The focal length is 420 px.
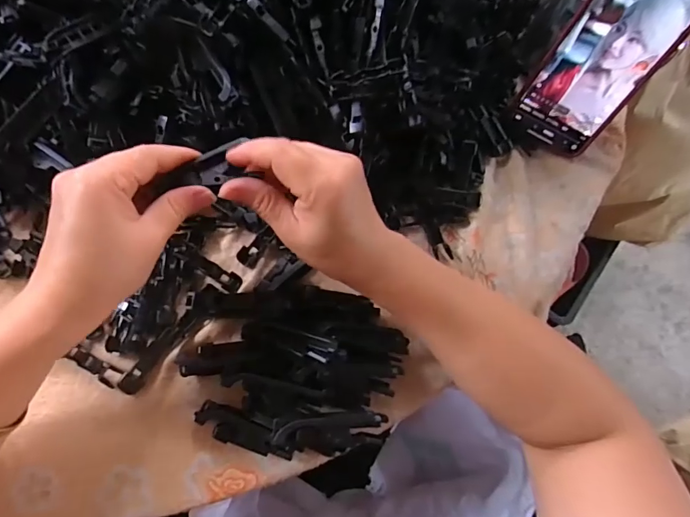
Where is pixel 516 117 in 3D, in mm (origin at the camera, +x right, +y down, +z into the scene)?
(154, -131, 403)

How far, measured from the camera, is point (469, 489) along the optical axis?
503mm

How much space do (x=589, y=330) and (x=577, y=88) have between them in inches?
38.88

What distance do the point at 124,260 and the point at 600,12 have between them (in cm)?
39.1

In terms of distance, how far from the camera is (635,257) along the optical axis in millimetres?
1132

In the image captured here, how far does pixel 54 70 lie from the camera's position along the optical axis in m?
0.291

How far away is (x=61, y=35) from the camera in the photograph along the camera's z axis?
28.3 cm

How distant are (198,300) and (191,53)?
18.5 centimetres

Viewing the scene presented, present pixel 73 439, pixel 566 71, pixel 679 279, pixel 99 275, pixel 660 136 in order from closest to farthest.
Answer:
pixel 99 275 < pixel 73 439 < pixel 566 71 < pixel 660 136 < pixel 679 279

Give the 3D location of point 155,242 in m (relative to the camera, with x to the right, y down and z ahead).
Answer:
(-0.110, -0.010, 0.233)

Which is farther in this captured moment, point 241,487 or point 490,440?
point 490,440

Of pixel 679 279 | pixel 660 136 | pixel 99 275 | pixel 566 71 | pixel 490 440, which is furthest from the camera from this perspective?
pixel 679 279

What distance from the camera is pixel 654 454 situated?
304 mm

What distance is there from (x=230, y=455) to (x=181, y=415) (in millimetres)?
44

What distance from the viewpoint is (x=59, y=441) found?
0.278 meters

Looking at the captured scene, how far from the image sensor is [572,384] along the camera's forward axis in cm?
30.8

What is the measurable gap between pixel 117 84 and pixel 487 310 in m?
0.324

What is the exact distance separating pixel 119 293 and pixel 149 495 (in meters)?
0.147

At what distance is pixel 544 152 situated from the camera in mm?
404

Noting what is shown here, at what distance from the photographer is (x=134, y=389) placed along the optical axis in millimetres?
292

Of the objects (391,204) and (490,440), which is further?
(490,440)

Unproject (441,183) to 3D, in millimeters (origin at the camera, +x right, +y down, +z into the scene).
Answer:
(78, -64, 361)

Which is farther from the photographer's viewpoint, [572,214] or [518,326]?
[572,214]
